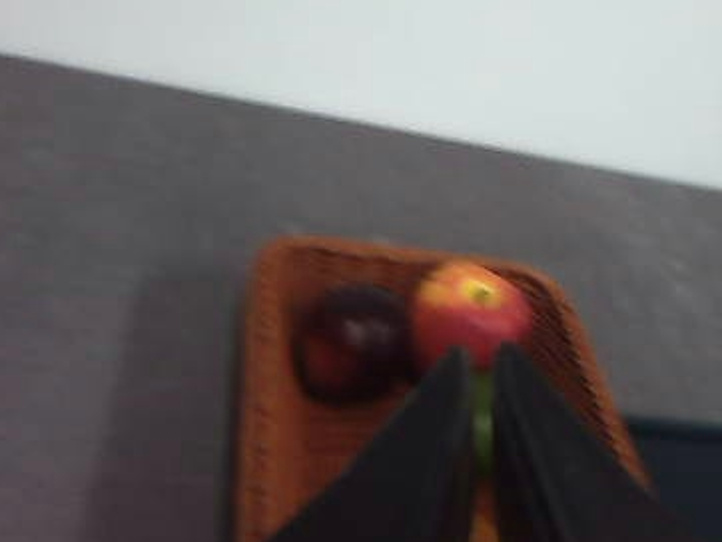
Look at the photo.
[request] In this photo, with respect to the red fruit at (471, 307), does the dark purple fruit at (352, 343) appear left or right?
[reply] left
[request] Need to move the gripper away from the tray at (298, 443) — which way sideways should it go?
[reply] right
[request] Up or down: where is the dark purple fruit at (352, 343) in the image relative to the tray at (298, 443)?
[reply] up
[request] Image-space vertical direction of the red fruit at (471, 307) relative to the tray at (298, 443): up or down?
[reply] up
